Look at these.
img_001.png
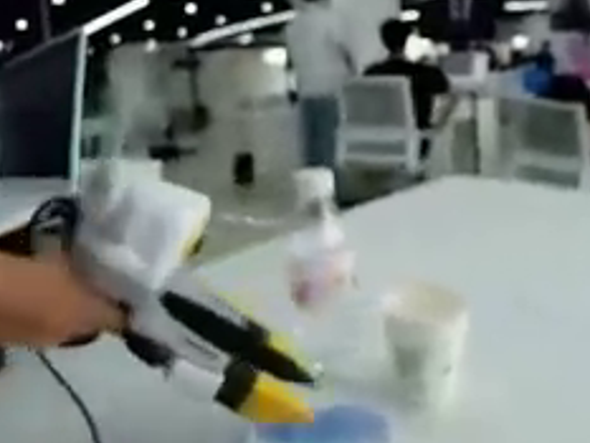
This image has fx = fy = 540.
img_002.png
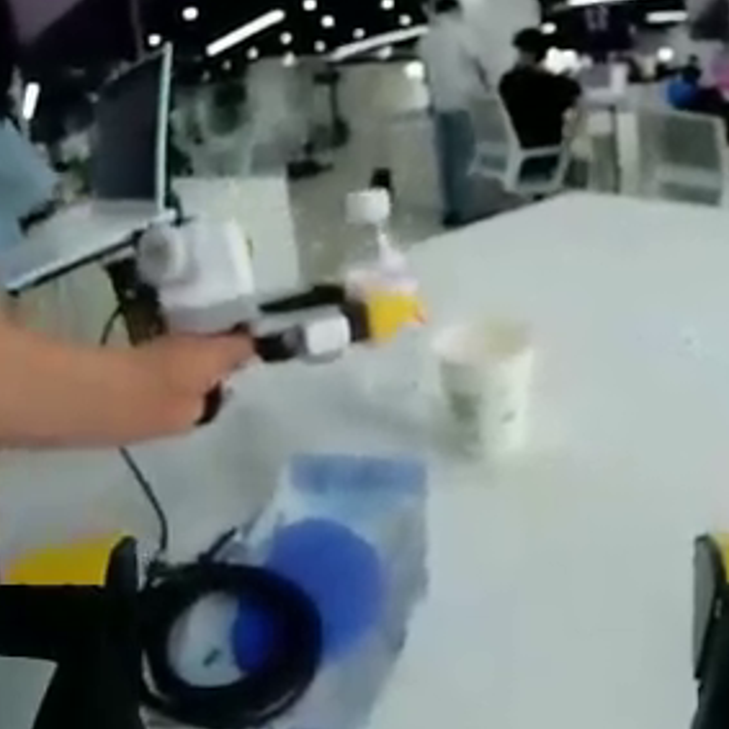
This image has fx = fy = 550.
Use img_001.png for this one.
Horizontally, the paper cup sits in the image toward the right.
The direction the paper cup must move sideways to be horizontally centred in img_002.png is left.
